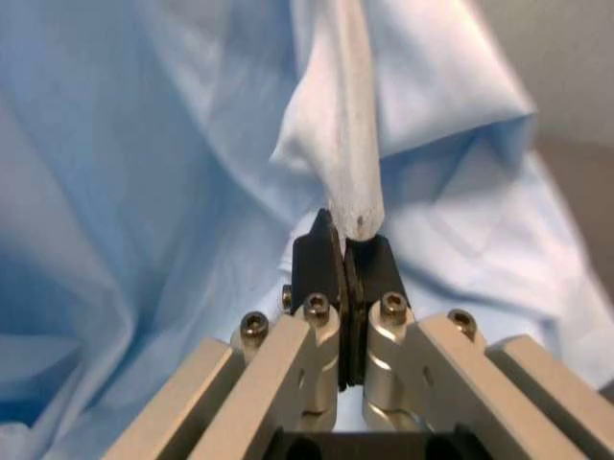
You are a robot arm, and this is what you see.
**Question:** From this vantage point, how far off is the spot at pixel (x=521, y=51)?
(A) 360 millimetres
(B) 1336 millimetres
(C) 694 millimetres
**Answer:** A

**Question:** Give me the direct distance from the spot at pixel (x=591, y=195) to the spot at pixel (x=521, y=51).
(A) 154 millimetres
(B) 233 millimetres
**Answer:** A

**Question:** camera to the spot at pixel (x=561, y=179) distance pls
(A) 386 millimetres
(B) 545 millimetres
**Answer:** A

**Question:** Can you measure the spot at pixel (x=571, y=63) to the spot at pixel (x=561, y=179)?
(A) 47 millimetres
(B) 102 millimetres
**Answer:** B

**Question:** From where this photo was taken, how far away is the spot at pixel (x=525, y=61)?
(A) 753 millimetres
(B) 177 millimetres
(C) 365 millimetres
**Answer:** C

**Question:** Checking: how far is the spot at pixel (x=556, y=34) from my camera right now?
(A) 860 millimetres
(B) 219 millimetres
(C) 345 millimetres
(D) 545 millimetres
**Answer:** C

